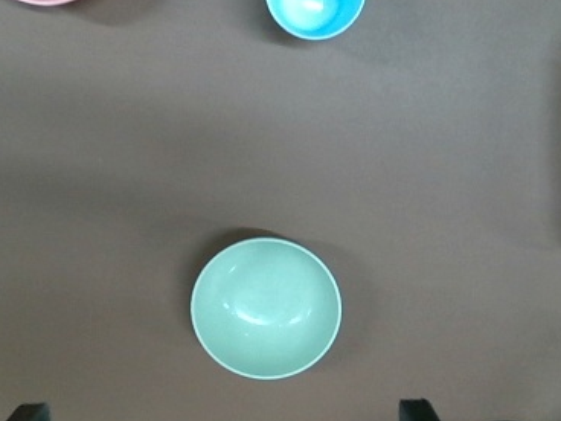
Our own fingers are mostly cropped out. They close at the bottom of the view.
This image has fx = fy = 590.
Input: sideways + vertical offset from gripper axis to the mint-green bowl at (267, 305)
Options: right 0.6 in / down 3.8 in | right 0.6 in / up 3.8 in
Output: right 0.6 in / down 3.8 in
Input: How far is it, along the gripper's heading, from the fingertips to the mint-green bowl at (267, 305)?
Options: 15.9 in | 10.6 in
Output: 15.9 in
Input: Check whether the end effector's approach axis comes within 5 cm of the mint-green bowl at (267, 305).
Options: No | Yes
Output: No
